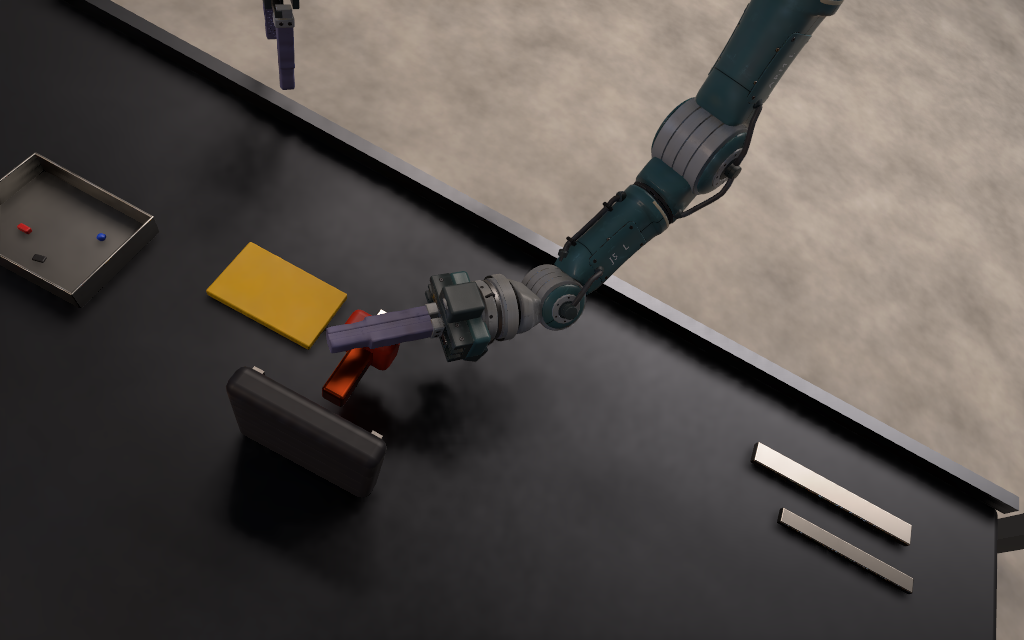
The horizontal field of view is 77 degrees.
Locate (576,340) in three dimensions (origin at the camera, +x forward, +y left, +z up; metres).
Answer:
(0.814, -0.082, -0.026)

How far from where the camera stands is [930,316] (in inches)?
85.37

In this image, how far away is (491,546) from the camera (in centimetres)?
67.1

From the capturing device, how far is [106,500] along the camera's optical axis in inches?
23.64

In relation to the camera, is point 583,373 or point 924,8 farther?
point 924,8

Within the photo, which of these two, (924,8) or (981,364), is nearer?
(981,364)

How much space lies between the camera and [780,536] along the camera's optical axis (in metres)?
0.761

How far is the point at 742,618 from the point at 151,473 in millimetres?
631

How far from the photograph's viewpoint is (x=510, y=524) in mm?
686

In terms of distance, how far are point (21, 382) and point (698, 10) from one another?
2.731 metres

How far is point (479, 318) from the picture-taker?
0.637m

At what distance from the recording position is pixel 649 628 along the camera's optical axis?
0.673m

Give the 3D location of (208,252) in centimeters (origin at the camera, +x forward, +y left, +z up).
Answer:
(74.1, 34.9, 7.8)

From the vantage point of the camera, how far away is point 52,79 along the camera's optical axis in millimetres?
794

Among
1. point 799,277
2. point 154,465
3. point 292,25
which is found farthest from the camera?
point 799,277

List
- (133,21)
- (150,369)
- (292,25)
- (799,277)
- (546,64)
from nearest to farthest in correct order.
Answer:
(150,369)
(292,25)
(133,21)
(799,277)
(546,64)

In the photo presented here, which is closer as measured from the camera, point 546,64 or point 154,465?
point 154,465

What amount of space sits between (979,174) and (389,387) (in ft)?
9.441

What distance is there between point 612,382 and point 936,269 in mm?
2049

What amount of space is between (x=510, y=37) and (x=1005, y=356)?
2.016 metres

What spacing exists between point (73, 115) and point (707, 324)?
1.605 metres

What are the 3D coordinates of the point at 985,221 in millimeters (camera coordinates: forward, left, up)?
(2493, -1834, 382)

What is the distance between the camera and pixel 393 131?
194.0 centimetres
